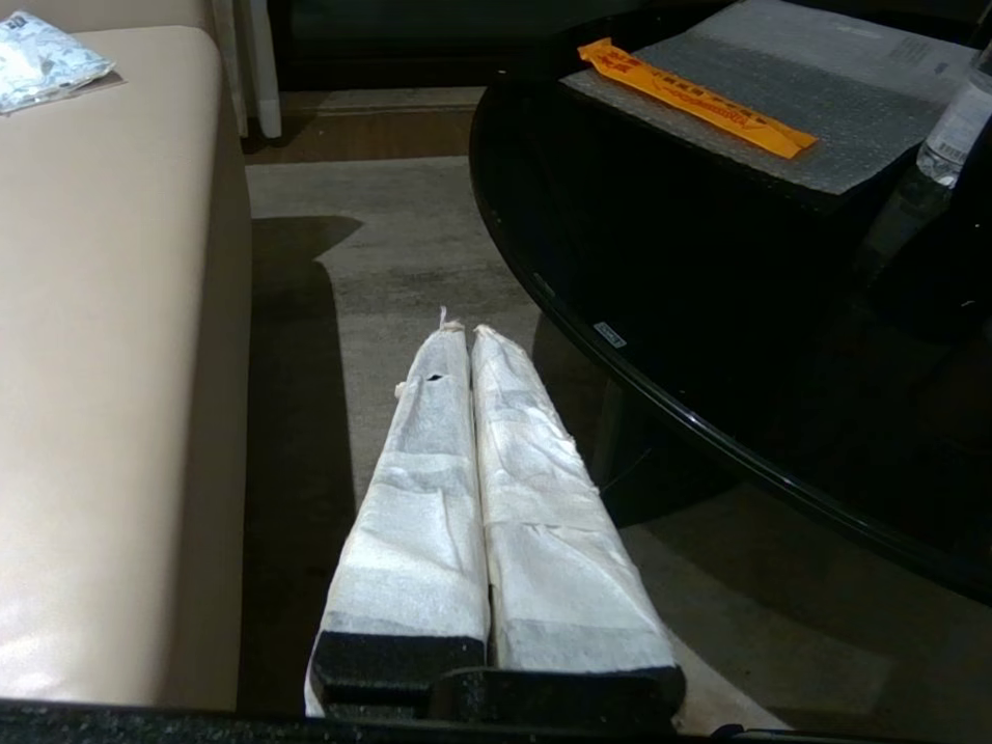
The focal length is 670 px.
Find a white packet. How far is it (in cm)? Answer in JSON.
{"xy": [21, 61], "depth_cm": 65.7}
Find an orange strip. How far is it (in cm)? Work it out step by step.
Location: (694, 95)
Edges: (581, 46), (802, 152)
Apparent span = sqrt((802 - 581)**2 + (152 - 46)**2) = 245 px
True span ~ 26.4 cm
Distance from the camera = focal length * true span / apparent span = 670 * 26.4 / 245 = 72.2 cm
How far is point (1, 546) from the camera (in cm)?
34.6
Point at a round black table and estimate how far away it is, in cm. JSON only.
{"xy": [673, 414], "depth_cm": 41.6}
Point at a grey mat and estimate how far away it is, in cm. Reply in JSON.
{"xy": [846, 98], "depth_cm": 71.4}
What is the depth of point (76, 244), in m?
0.504
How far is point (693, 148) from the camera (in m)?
0.641
